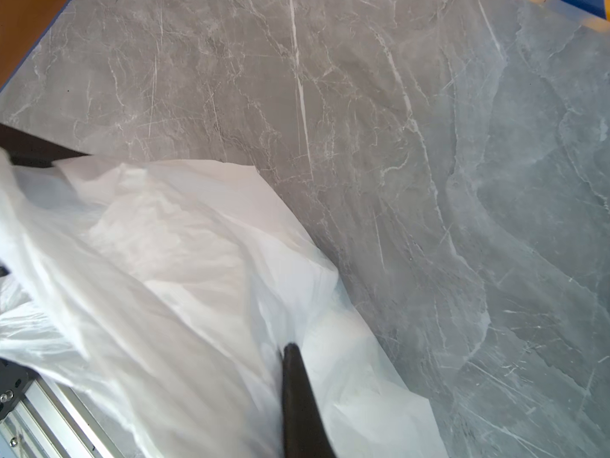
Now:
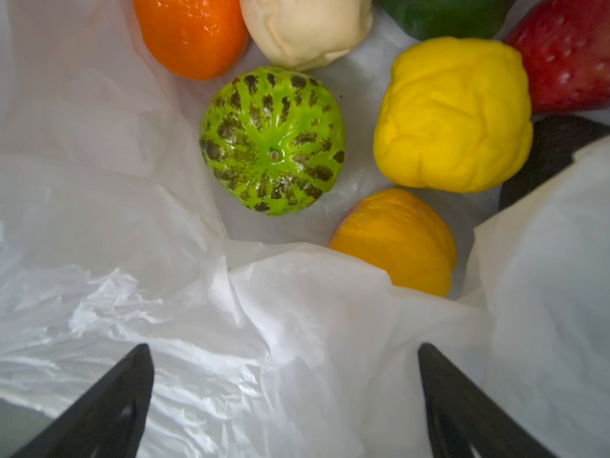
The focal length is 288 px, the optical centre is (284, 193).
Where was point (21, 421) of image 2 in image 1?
out of view
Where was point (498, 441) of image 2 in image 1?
on the gripper
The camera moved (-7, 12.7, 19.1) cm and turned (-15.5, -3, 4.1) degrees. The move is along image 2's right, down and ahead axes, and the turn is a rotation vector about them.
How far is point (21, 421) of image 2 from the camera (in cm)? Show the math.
Match in image 1: out of view, so can't triangulate
Depth by eye ≈ 26.7 cm
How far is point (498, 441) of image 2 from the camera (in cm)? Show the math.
Match in image 1: it moves with the camera, so can't triangulate
Depth by eye ≈ 5.9 cm
